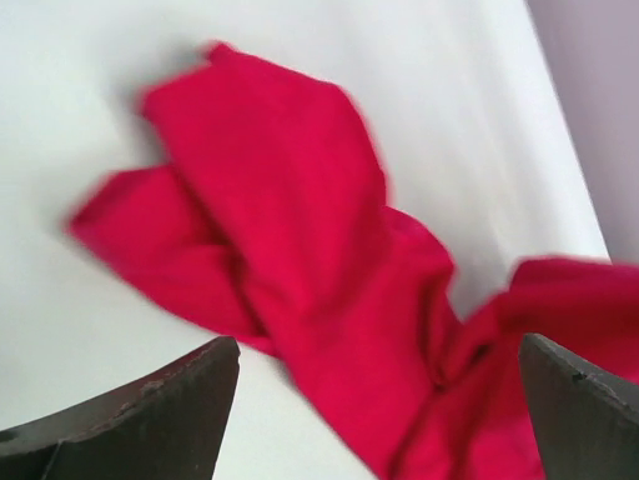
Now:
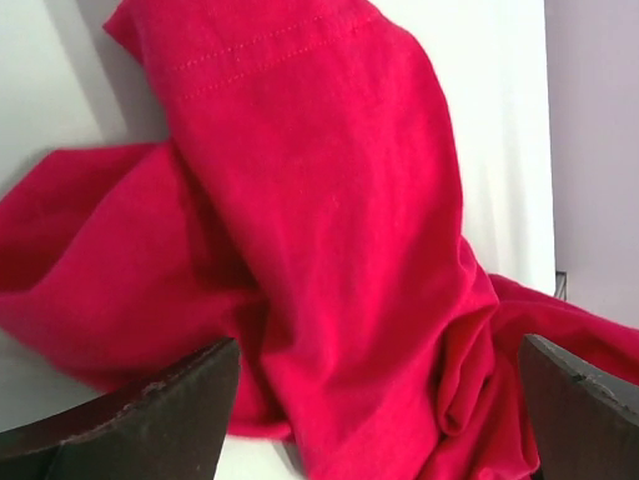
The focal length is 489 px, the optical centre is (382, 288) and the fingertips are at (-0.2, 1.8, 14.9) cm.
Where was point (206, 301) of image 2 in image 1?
[201, 249]
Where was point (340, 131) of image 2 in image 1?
[277, 153]
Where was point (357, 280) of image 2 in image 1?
[307, 240]
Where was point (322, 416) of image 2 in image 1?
[301, 342]
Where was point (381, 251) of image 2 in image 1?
[324, 222]
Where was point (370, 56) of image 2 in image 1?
[297, 104]
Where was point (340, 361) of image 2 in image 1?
[309, 300]
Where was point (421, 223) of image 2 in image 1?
[358, 203]
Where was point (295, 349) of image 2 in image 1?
[268, 287]
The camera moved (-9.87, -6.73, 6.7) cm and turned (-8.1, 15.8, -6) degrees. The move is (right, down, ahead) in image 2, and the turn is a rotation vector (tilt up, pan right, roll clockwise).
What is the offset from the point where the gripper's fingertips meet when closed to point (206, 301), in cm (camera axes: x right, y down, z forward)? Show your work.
Same point in image 1: (201, 249)
Lens distortion: small
Corrected for the turn = (201, 249) rotated by (8.1, -15.8, 6) degrees = (28, 135)
Parallax in x = 28 - 206 = -178 px
Pixels from centre = 28 - 382 = -354 px
Depth = (focal length * move right - pixels from centre * move ahead) / parallax = (489 * (-9.87) - (-354) * 6.7) / (-178) = (-4826.43 - (-2371.8)) / (-178) = -2454.63 / (-178) = 13.8 cm
Right of the camera = (x - centre x) * depth / focal length = (206 - 382) * 13.8 / 489 = -5.0 cm
Down from the camera = (y - centre y) * depth / focal length = (301 - 288) * 13.8 / 489 = 0.4 cm
From the fingertips = (right, down, depth) - fingertips = (-5.0, 0.4, 13.8) - (-0.2, 1.8, 14.9) = (-4.8, -1.4, -1.1) cm
Would closing now pinch that exact spot? no
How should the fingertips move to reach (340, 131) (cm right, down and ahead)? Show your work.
Same point in image 1: (277, 153)
Lens distortion: small
Corrected for the turn = (277, 153) rotated by (8.1, -15.8, 6) degrees = (134, 36)
Parallax in x = 134 - 340 = -206 px
Pixels from centre = 134 - 382 = -248 px
Depth = (focal length * move right - pixels from centre * move ahead) / parallax = (489 * (-9.87) - (-248) * 6.7) / (-206) = (-4826.43 - (-1661.6)) / (-206) = -3164.83 / (-206) = 15.4 cm
Right of the camera = (x - centre x) * depth / focal length = (340 - 382) * 15.4 / 489 = -1.3 cm
Down from the camera = (y - centre y) * depth / focal length = (131 - 288) * 15.4 / 489 = -4.9 cm
From the fingertips = (right, down, depth) - fingertips = (-1.3, -4.9, 15.4) - (-0.2, 1.8, 14.9) = (-1.1, -6.7, 0.5) cm
Would closing now pinch that exact spot? no
